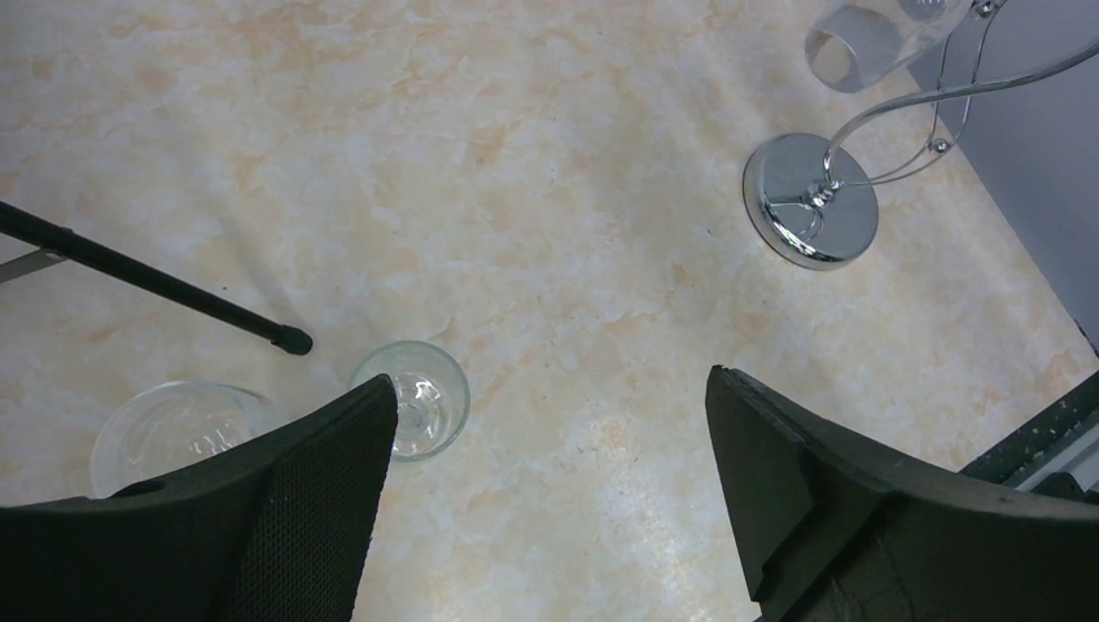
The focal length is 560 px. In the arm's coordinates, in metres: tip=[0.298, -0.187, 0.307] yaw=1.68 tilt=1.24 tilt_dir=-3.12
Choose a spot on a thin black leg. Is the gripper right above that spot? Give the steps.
Thin black leg: pixel (33, 230)
Where the gripper would land: (465, 472)
Gap right in the picture ≈ -0.217 m
Gap up in the picture ≈ 0.090 m
Picture right, in the arm's axes = (cos(yaw), sin(yaw)) = (cos(1.68), sin(1.68)) = (-0.109, 0.994)
Picture up, in the arm's axes = (-sin(yaw), cos(yaw)) = (-0.994, -0.109)
Move = gap right × picture right + gap up × picture up = -0.217 × (-0.109, 0.994) + 0.090 × (-0.994, -0.109) = (-0.066, -0.226) m
Goal = tip + move = (0.298, -0.187) + (-0.066, -0.226) = (0.232, -0.413) m
Distance to move = √((-0.066)² + (-0.226)²) = 0.235 m
Lined up (within 0.02 m)? 0.235 ≥ 0.02, so no
